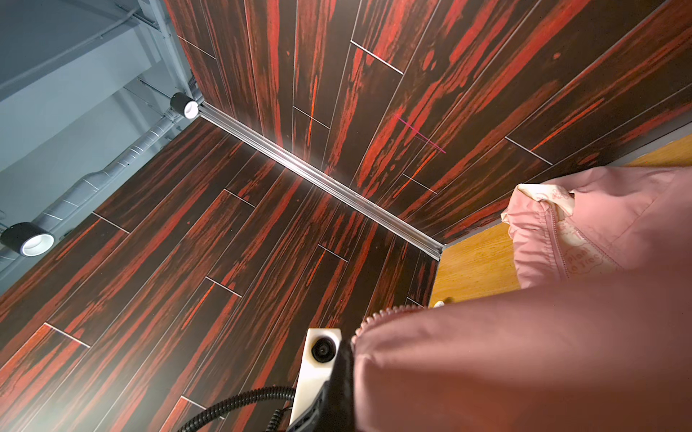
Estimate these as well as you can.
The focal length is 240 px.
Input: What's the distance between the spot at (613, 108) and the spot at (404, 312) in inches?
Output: 19.1
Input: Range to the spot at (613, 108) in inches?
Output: 14.3
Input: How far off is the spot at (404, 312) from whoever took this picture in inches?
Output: 4.6
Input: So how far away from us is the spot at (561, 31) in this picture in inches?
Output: 12.7
